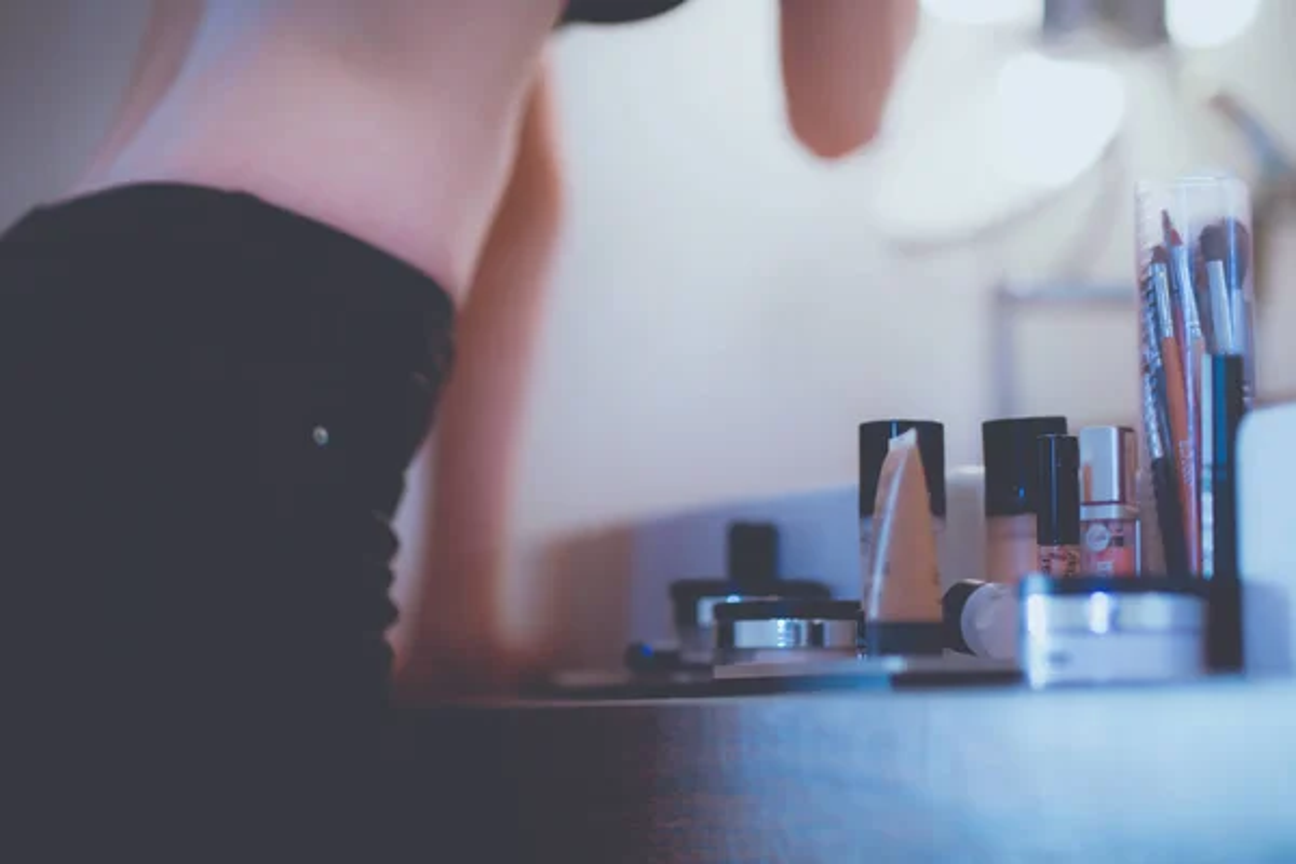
<question>camera to the round compact case at 1111,629 distance pls</question>
<answer>76.6 cm or so.</answer>
<question>how far is it the makeup brush at 1189,374 to the cosmetic bottle at 903,560</question>
<answer>roughly 15.7 cm</answer>
<question>How far into the scene is the makeup brush at 1189,374, counting from the camera?</question>
<answer>88.8 cm or so.</answer>
<question>Please report the distance between the lens and the cosmetic bottle at 903,560.</question>
<answer>That's 84.7 cm.</answer>
